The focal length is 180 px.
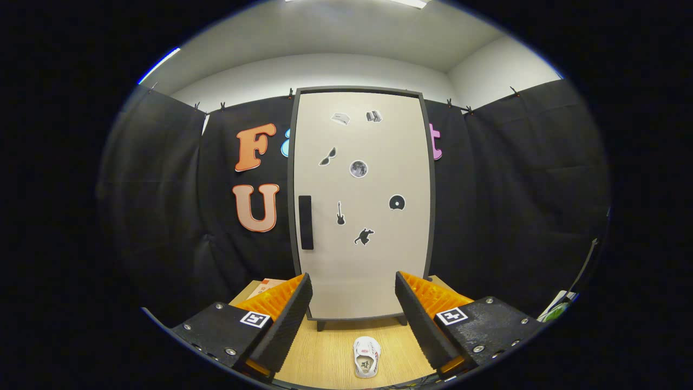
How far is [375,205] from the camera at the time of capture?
0.40 metres

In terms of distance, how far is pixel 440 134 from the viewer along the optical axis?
0.99 m

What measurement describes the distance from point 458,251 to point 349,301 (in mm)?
1004

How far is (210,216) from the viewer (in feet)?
2.79

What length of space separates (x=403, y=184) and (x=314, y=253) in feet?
0.90

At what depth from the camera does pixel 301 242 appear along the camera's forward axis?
37.4 cm

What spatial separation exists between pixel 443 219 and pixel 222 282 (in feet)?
5.08

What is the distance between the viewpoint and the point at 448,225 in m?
1.03

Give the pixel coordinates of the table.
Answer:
[325, 352]

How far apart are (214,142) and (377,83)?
1196 mm

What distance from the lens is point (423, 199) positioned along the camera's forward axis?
0.40m

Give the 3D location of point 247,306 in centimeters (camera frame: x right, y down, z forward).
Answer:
(-6.5, 7.5, 7.8)

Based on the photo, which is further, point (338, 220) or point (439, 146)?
point (439, 146)

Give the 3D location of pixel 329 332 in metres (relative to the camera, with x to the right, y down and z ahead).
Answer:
(-0.080, 0.543, 0.468)

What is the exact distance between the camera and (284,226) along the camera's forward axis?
3.034 feet

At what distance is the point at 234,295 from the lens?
2.902 feet

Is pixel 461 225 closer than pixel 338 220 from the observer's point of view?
No
